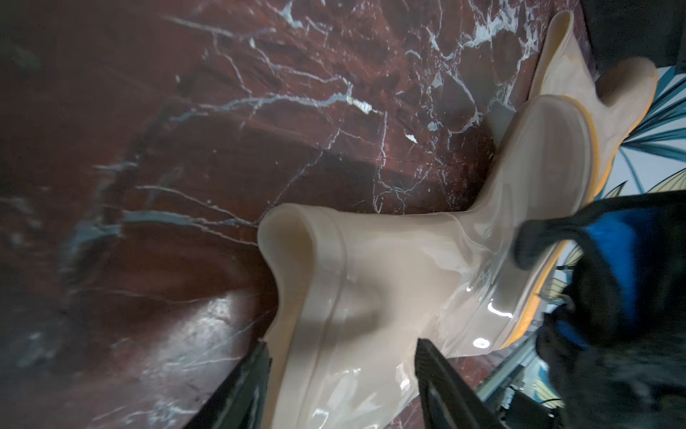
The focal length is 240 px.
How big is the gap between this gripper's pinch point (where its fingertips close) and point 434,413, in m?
0.039

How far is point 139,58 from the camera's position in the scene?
0.084 m

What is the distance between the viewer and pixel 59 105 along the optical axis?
75mm

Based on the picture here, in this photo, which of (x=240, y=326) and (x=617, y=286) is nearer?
(x=240, y=326)

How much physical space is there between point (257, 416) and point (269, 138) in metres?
0.102

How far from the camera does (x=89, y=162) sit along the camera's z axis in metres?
0.081

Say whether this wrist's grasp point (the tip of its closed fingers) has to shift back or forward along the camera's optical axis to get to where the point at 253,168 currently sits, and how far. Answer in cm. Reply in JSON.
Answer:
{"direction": "forward", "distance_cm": 1.8}

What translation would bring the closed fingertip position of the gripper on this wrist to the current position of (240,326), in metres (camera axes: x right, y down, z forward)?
(-0.052, 0.003, 0.027)

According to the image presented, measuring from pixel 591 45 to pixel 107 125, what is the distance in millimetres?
697

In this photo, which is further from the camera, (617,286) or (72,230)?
(617,286)

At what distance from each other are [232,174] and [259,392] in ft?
0.262

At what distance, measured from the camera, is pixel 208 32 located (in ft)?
0.309

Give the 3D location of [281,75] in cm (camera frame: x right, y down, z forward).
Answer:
(-2.8, -6.2, 11.4)

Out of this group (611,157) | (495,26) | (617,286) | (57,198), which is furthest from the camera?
(611,157)

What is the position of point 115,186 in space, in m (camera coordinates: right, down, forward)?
(-0.081, -0.009, 0.085)

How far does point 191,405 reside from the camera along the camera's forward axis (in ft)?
0.373

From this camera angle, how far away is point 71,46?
0.243 ft

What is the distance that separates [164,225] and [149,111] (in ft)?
0.131

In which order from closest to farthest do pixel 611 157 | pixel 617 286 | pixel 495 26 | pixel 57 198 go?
pixel 57 198 → pixel 617 286 → pixel 495 26 → pixel 611 157

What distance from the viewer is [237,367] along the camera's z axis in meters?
0.074

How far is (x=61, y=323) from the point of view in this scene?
0.083 metres

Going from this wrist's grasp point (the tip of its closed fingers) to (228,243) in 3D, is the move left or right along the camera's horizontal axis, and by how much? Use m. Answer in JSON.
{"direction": "left", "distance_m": 0.053}

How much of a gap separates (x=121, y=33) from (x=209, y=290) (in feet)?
0.312

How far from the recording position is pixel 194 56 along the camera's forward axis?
0.093 metres

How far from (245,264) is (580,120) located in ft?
0.926

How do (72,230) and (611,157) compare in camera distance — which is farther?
(611,157)

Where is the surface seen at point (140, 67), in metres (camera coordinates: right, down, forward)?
(-0.071, -0.048, 0.084)
